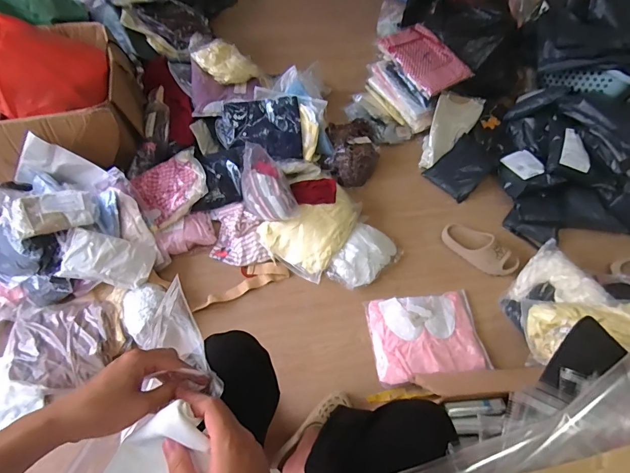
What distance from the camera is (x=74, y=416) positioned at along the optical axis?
1.102 ft

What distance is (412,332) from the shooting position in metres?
1.055

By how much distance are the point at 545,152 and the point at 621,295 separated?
54.6 centimetres

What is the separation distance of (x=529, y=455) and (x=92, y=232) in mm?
1103

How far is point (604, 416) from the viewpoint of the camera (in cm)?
45.4

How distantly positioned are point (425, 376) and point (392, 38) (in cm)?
115.6

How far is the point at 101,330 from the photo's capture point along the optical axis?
988 mm

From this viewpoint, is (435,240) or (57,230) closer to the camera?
(57,230)

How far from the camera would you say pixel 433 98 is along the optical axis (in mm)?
1317

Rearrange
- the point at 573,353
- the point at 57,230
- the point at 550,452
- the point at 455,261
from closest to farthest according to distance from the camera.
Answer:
the point at 550,452 < the point at 573,353 < the point at 57,230 < the point at 455,261

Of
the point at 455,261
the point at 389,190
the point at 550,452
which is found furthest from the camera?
the point at 389,190

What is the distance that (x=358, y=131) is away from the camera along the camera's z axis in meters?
1.370

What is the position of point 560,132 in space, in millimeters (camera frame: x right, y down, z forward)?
(847, -356, 1280)

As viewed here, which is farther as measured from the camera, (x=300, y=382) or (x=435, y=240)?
(x=435, y=240)

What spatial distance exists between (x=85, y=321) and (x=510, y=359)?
1.178 metres

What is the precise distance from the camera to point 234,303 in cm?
110.7

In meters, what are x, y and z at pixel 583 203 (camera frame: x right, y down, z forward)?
(0.906, -0.110, 1.255)

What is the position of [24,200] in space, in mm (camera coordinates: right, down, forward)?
(-789, -97, 1009)

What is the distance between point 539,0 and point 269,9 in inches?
49.77

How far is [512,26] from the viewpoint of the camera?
53.88 inches

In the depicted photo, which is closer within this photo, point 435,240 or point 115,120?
point 115,120

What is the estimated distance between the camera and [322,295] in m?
1.135

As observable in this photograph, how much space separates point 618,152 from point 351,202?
0.891 m
